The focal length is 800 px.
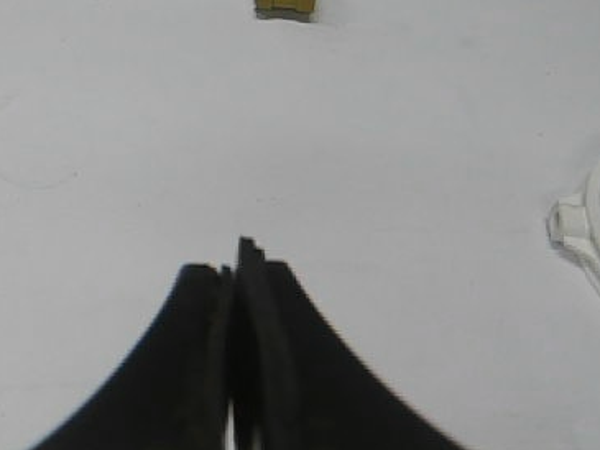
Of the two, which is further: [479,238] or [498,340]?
[479,238]

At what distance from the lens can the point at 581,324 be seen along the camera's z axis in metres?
0.370

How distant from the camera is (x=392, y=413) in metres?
0.081

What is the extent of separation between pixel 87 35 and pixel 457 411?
0.856 feet

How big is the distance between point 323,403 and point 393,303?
11.09 inches

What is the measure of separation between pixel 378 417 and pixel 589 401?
296 mm

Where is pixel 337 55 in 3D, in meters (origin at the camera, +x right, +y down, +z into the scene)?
(0.021, -0.093, 0.438)

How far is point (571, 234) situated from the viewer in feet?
1.245

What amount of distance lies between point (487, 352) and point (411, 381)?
3.6 cm

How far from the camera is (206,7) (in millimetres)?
444

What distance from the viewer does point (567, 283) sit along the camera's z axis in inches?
14.94

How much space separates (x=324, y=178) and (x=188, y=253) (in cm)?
7.8

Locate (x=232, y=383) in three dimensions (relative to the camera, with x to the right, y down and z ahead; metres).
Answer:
(-0.009, 0.022, 0.115)

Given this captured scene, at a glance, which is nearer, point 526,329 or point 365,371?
point 365,371

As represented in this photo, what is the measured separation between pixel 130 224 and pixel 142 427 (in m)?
0.293

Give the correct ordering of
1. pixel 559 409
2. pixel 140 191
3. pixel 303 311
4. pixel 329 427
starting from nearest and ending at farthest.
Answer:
pixel 329 427
pixel 303 311
pixel 559 409
pixel 140 191

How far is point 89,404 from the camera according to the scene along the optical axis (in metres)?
0.080

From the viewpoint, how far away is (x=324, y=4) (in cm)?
46.0

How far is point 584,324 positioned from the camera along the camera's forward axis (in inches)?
14.56

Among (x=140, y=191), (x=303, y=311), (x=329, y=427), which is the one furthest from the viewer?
(x=140, y=191)

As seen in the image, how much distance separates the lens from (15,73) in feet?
1.308

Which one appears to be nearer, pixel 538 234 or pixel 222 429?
pixel 222 429

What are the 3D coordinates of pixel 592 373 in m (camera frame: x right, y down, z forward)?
(0.120, 0.060, 0.357)
